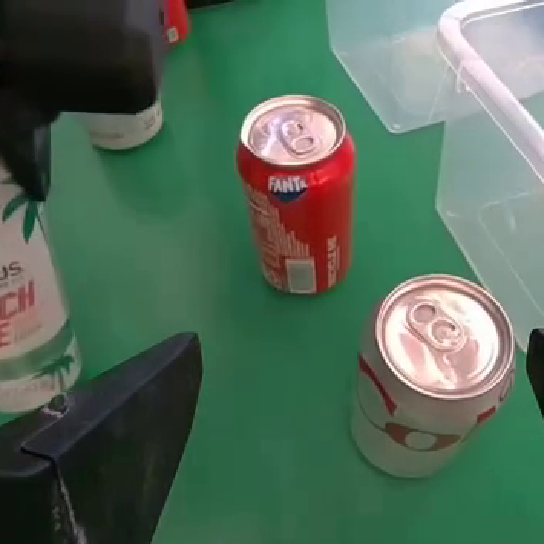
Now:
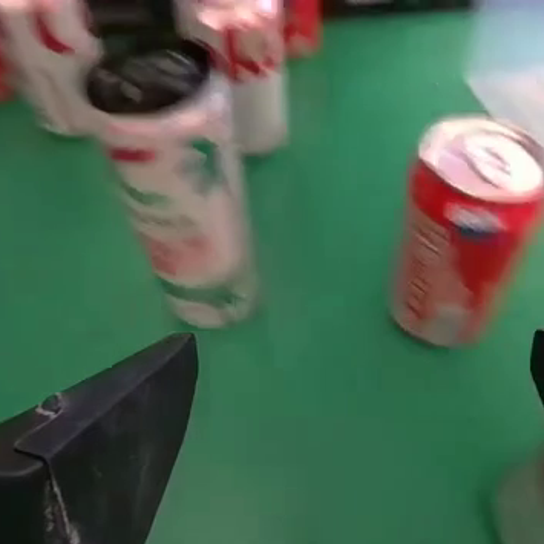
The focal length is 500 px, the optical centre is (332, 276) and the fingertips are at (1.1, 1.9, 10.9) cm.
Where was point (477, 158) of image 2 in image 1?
[282, 132]
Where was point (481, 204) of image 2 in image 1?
[291, 170]
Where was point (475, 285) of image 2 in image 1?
[306, 237]
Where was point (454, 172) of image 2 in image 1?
[266, 149]
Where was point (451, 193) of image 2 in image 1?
[267, 168]
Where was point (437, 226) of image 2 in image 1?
[264, 196]
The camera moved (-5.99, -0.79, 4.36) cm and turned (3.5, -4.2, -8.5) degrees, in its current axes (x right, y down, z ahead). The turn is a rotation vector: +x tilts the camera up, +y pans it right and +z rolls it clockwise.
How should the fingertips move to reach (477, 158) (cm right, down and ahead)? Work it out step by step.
Match in image 1: (282, 132)
Lens distortion: small
Without the rotation = (282, 132) rotated by (-3.5, 4.2, 8.5) degrees = (338, 162)
Disparity in x = 338 - 477 = -139 px
Pixels from centre = 338 - 332 = 6 px
Depth = (focal length · move right - pixels from centre · move ahead) / disparity = (500 · (-5.99) - 6 · 4.36) / (-139) = (-2995 - 26.16) / (-139) = -3021.16 / (-139) = 21.7 cm
Right of the camera = (x - centre x) · depth / focal length = (477 - 332) · 21.7 / 500 = 6.3 cm
Down from the camera = (y - centre y) · depth / focal length = (158 - 276) · 21.7 / 500 = -5.1 cm
From the fingertips = (right, down, depth) - fingertips = (6.3, -5.1, 21.7) - (1.1, 1.9, 10.9) = (5.2, -7.0, 10.8) cm
Is that point where the fingertips would close? no
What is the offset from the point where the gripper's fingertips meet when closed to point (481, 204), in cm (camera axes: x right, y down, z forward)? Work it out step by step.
Match in image 1: (291, 170)
Lens distortion: small
Without the rotation = (291, 170) rotated by (-3.5, 4.2, 8.5) degrees = (342, 200)
Disparity in x = 342 - 481 = -139 px
Pixels from centre = 342 - 332 = 10 px
Depth = (focal length · move right - pixels from centre · move ahead) / disparity = (500 · (-5.99) - 10 · 4.36) / (-139) = (-2995 - 43.6) / (-139) = -3038.6 / (-139) = 21.9 cm
Right of the camera = (x - centre x) · depth / focal length = (481 - 332) · 21.9 / 500 = 6.5 cm
Down from the camera = (y - centre y) · depth / focal length = (204 - 276) · 21.9 / 500 = -3.2 cm
From the fingertips = (right, down, depth) - fingertips = (6.5, -3.2, 21.9) - (1.1, 1.9, 10.9) = (5.4, -5.1, 11.0) cm
Is that point where the fingertips would close? no
